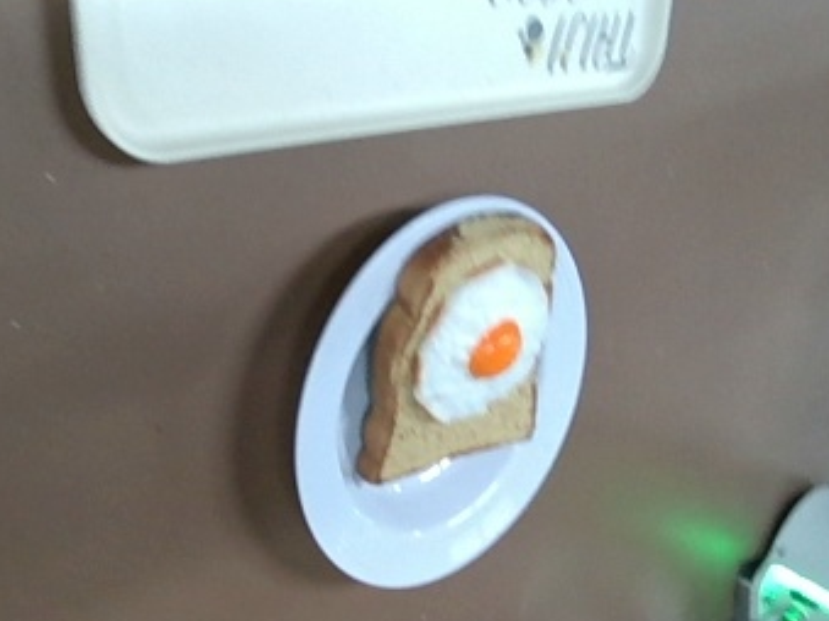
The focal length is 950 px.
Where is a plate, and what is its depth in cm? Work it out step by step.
Position in the image: (409, 531)
Opposite edges: (359, 580), (520, 205)
Size in pixels = √((520 − 359)² + (580 − 205)²) = 408 px
Real size ≈ 21.6 cm
Distance = focal length × real size / size in pixels = 950 × 21.6 / 408 = 50.3 cm
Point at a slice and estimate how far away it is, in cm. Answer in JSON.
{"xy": [480, 262], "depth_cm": 46.8}
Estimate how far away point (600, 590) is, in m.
0.751
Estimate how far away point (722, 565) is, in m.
0.884
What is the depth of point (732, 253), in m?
0.716
